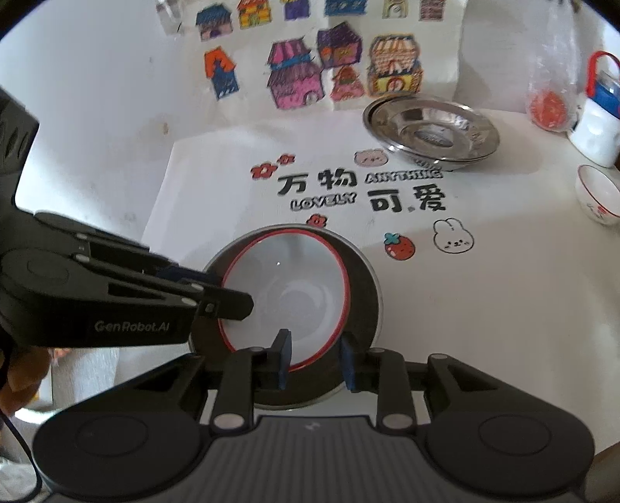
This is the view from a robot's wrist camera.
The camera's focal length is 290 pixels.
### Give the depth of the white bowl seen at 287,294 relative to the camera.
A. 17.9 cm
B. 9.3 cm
A. 17.9 cm

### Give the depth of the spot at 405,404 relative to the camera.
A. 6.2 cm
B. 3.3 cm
A. 6.2 cm

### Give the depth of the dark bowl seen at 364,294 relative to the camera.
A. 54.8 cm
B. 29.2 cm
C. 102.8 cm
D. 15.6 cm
D. 15.6 cm

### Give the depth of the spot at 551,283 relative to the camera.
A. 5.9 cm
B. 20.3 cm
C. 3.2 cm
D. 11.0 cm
B. 20.3 cm

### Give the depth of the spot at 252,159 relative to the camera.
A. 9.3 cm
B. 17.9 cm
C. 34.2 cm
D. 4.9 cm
C. 34.2 cm

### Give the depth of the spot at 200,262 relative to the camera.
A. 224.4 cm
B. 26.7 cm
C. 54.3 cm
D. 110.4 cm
B. 26.7 cm

